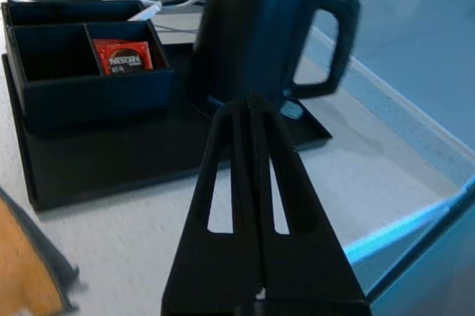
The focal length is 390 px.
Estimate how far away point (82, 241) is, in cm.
33.5
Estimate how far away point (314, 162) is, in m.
0.472
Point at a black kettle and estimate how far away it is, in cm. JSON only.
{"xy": [258, 26], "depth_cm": 41.9}
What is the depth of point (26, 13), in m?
0.432
